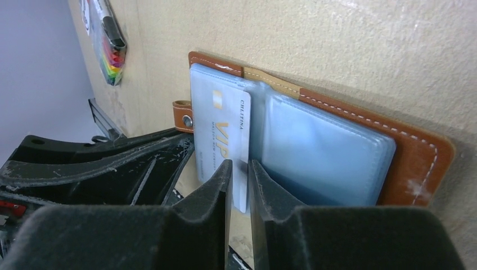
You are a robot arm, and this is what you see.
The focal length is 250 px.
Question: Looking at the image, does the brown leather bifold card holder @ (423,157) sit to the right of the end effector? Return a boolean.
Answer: True

